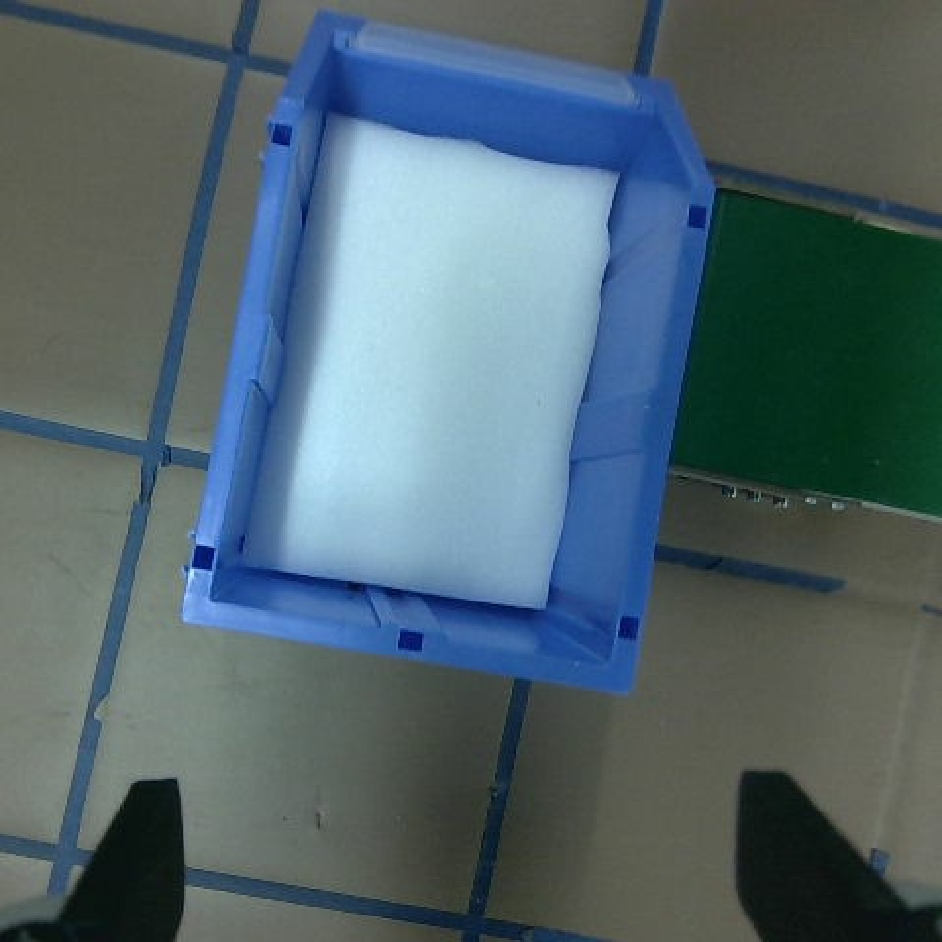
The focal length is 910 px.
1. I'm about to grab the blue bin at (530, 106). How wide is it (mm)? Digits only.
196
